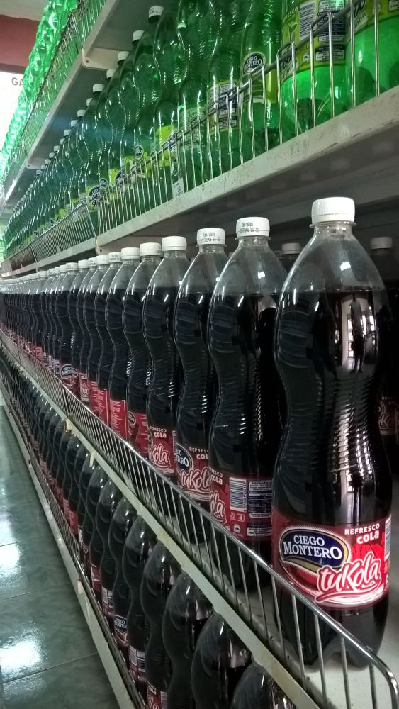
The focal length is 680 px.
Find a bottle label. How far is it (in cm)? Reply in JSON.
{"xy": [334, 559], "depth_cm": 46.8}
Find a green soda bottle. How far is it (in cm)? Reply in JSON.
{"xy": [146, 113], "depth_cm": 108.9}
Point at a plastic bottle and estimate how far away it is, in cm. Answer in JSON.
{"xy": [332, 434], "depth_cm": 51.1}
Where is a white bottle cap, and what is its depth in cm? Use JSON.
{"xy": [333, 210], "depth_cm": 48.2}
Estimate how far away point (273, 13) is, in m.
0.713
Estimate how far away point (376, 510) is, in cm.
48.2
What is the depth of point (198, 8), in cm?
91.1
